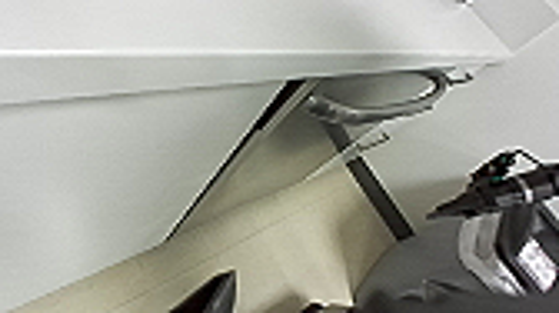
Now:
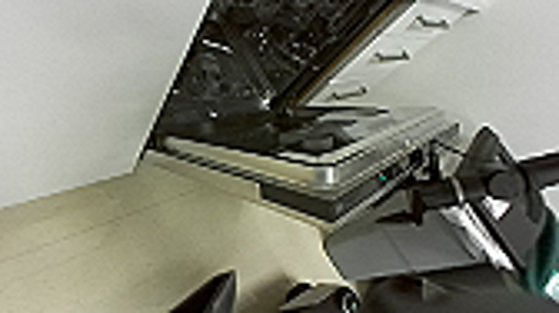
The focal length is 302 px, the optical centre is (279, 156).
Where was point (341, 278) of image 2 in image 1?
[351, 299]
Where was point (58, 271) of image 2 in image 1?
[75, 290]
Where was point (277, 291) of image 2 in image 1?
[290, 311]
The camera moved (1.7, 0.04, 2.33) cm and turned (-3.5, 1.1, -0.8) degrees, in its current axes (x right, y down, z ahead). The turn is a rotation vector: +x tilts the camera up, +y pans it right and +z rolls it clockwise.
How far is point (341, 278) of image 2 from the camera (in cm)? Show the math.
In image 1: (351, 299)
Lens distortion: small
Without the rotation = (351, 299) rotated by (3.5, -1.1, 0.8) degrees = (341, 277)
Disparity in y = 277 - 278 = -1 px, too small to triangulate
Estimated depth ≈ 132.6 cm
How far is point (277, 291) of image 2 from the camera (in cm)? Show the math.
In image 1: (290, 311)
Lens distortion: small
Without the rotation = (290, 311) rotated by (3.5, -1.1, 0.8) degrees = (282, 288)
Disparity in x = 282 - 277 = 5 px, too small to triangulate
Estimated depth ≈ 111.8 cm
